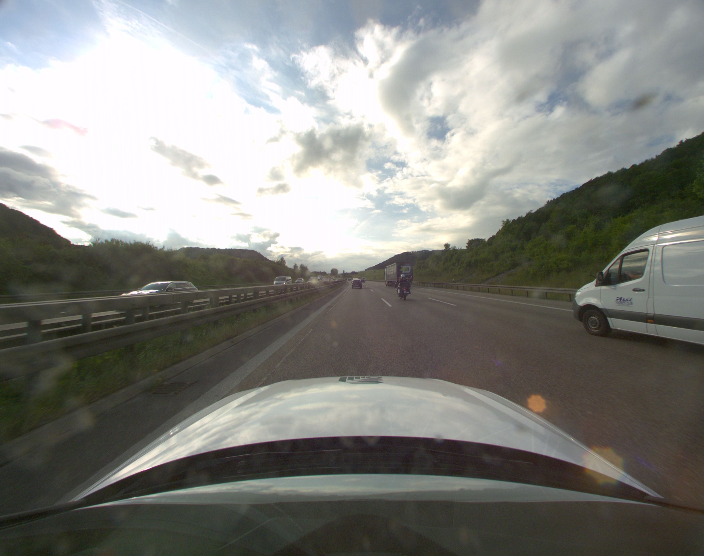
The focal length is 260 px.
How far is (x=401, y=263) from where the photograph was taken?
1593 inches

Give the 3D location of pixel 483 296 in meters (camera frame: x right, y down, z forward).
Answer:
(9.57, 1.48, 19.97)

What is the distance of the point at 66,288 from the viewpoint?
73.4 feet

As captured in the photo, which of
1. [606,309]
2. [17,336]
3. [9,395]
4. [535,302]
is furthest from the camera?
[535,302]

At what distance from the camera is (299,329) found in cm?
805

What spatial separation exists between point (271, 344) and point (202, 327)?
2031 millimetres

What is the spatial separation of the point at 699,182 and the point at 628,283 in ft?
83.3

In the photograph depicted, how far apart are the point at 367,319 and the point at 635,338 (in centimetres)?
697

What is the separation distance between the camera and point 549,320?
348 inches

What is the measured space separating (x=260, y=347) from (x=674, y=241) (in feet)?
28.1

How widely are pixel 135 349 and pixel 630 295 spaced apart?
9.88 metres

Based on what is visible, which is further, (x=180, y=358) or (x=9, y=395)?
(x=180, y=358)

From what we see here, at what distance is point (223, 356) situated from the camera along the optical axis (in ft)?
17.4

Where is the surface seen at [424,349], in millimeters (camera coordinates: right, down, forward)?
(1427, 1519, 5553)

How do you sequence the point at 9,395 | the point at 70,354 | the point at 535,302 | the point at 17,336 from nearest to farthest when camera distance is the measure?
the point at 9,395 → the point at 70,354 → the point at 17,336 → the point at 535,302

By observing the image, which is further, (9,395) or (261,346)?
(261,346)

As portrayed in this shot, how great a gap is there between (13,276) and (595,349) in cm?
3104

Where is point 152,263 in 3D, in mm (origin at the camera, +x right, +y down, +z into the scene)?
(-24829, -1571, 32054)

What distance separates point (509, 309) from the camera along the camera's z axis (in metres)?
11.8

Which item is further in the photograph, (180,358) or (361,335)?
(361,335)

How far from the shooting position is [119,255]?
28.6m

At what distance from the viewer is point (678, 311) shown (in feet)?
16.1

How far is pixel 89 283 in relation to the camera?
78.5 ft
